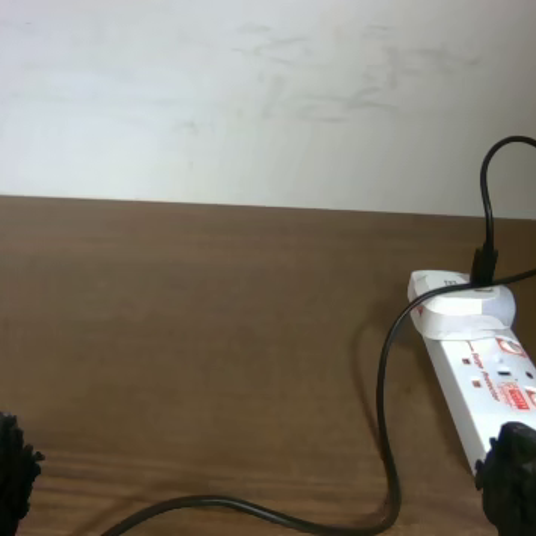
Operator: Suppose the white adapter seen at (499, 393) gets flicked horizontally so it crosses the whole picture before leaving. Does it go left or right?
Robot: left
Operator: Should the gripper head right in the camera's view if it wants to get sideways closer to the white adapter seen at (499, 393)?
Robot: yes
